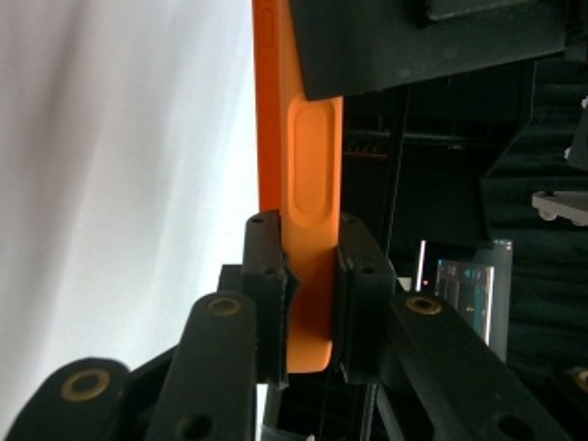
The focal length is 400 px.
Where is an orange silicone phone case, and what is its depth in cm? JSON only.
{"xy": [298, 124], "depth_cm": 8.0}
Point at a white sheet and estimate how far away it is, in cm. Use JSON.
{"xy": [68, 180], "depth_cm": 14.5}
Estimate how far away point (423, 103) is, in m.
1.664
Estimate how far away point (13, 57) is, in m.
0.120
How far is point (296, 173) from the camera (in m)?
0.084
